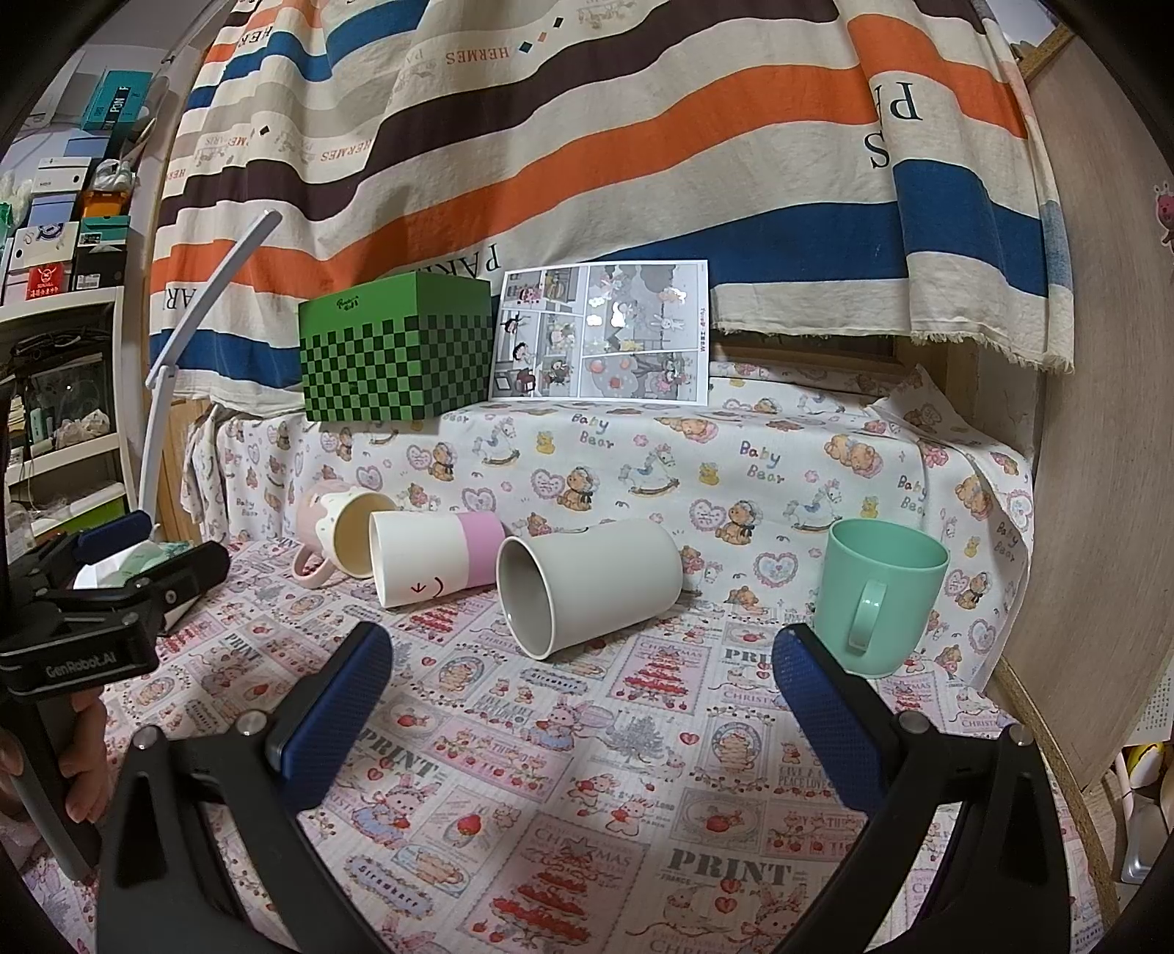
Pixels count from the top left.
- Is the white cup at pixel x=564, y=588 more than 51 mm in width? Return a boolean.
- true
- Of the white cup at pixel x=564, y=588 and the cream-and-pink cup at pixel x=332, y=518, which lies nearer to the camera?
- the white cup
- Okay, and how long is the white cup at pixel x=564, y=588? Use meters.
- 0.132 m
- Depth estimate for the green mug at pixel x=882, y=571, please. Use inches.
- 8.5 in
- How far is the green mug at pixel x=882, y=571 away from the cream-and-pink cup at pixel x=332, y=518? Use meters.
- 0.418 m
